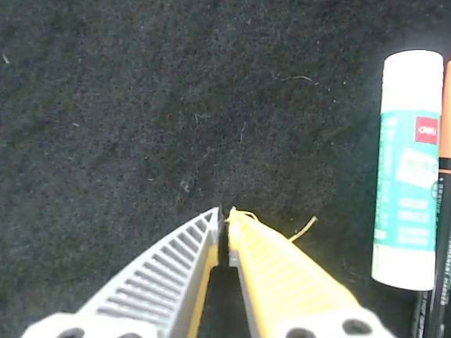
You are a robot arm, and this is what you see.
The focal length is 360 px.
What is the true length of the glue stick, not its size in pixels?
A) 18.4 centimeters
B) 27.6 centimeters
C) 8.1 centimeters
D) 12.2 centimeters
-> C
